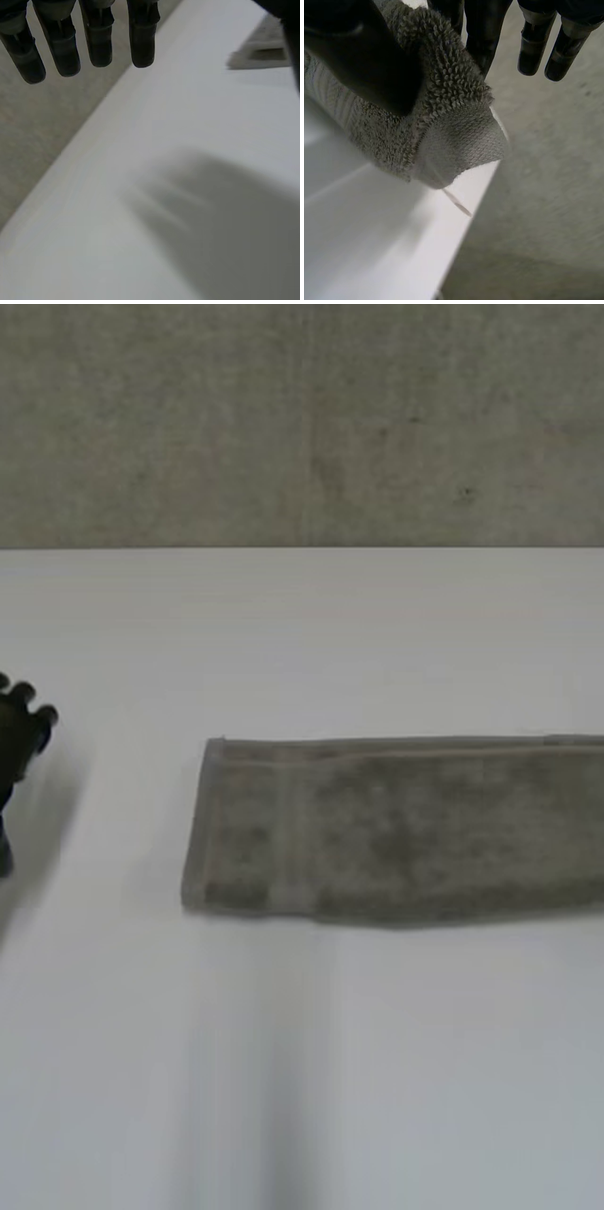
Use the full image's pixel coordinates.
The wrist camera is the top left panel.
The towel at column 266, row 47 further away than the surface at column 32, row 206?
no
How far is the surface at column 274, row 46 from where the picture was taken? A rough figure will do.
28cm
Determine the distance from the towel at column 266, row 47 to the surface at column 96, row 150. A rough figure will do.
30cm
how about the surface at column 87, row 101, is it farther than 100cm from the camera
no
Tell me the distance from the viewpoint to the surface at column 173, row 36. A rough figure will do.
57cm
